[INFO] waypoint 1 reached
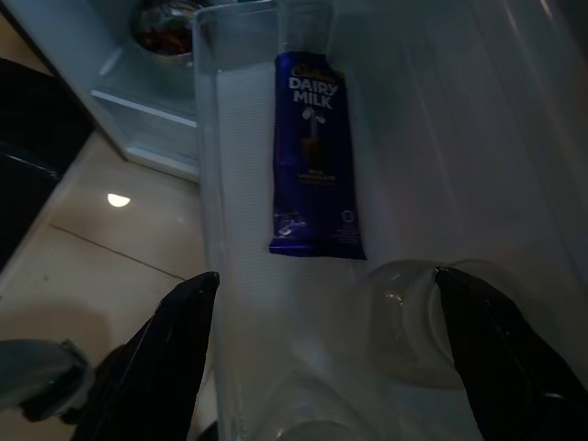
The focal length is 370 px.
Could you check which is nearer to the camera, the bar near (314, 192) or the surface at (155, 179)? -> the bar near (314, 192)
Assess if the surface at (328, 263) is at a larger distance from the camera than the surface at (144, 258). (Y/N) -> N
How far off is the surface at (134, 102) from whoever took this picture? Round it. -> 71 cm
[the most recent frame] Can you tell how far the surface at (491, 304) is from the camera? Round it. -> 8 cm
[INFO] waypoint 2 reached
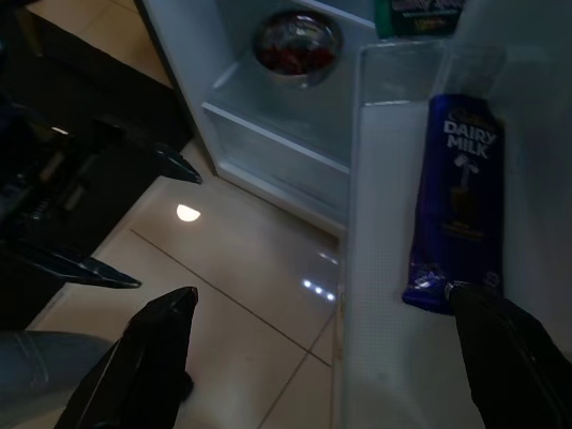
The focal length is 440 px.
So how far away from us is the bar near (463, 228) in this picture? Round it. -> 27 cm
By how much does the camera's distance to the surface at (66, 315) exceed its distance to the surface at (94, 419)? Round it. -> 85 cm
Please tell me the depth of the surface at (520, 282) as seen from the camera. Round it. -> 26 cm
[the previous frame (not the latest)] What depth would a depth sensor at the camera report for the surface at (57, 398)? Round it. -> 59 cm
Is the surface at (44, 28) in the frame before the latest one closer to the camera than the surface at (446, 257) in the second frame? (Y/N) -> N
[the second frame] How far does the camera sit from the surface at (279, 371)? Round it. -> 87 cm
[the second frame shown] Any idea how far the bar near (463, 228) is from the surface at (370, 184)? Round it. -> 7 cm
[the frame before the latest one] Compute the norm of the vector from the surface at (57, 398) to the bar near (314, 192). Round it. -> 61 cm
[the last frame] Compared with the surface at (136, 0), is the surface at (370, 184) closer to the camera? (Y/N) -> Y
